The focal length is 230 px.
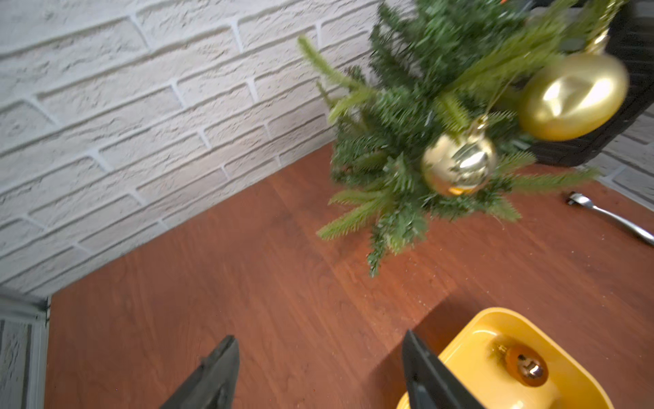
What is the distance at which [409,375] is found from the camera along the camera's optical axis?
0.092 meters

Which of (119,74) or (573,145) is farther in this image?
(573,145)

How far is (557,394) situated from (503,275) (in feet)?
0.532

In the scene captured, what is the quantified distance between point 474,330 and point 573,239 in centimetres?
27.8

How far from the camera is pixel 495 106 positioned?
0.700 ft

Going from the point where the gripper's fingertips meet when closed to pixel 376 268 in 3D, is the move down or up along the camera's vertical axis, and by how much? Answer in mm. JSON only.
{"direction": "down", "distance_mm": 30}

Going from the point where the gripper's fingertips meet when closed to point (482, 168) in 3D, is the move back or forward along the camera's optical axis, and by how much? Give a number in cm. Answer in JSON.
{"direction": "forward", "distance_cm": 9.1}

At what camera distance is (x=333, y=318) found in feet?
1.326

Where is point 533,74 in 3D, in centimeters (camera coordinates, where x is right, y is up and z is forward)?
(17.4, 10.5, 18.8)

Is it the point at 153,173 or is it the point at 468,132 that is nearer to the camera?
the point at 468,132

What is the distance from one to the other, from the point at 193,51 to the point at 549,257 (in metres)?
0.719

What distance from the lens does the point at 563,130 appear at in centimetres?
17.4

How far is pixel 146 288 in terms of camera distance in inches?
18.26

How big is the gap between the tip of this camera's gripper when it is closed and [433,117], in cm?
21.4

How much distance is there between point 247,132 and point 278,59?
156 mm

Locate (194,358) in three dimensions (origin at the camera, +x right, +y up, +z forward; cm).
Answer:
(-21.7, -23.5, 39.0)

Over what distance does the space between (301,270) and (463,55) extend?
1.264 ft

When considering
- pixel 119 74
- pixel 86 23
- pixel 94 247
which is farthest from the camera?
pixel 94 247

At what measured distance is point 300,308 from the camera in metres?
0.417

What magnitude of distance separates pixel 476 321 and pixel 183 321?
1.611ft

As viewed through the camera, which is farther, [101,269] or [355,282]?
[101,269]

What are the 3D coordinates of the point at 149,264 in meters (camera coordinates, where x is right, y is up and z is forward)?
(-0.371, -0.107, 0.492)

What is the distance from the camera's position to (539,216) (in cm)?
46.8

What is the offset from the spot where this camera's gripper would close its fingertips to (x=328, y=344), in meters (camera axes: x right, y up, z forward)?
(0.011, -0.158, 0.289)

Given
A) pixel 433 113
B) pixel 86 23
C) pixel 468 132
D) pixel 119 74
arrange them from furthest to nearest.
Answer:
pixel 119 74, pixel 86 23, pixel 433 113, pixel 468 132

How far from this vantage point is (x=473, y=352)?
0.358m

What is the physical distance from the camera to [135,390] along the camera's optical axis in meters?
0.374
